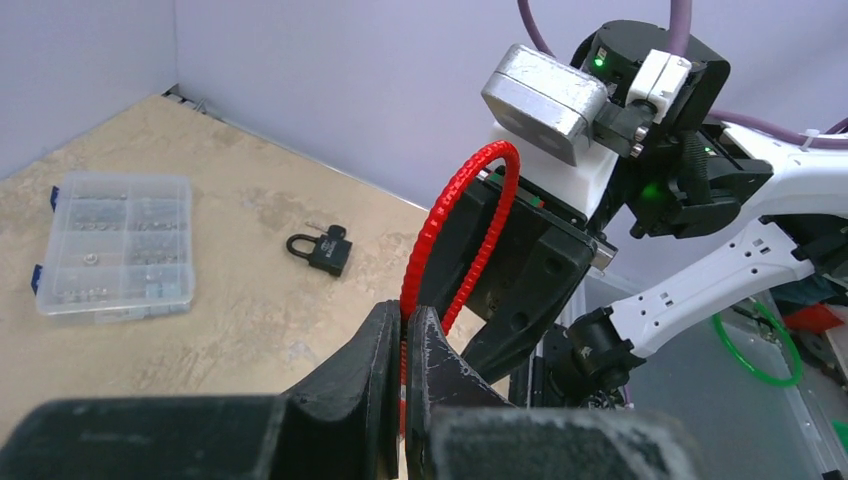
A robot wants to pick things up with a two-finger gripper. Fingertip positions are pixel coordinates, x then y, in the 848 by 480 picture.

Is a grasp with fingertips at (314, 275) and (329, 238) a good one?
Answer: Yes

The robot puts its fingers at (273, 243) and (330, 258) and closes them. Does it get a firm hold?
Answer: No

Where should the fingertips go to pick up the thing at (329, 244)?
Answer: [[299, 245], [352, 267]]

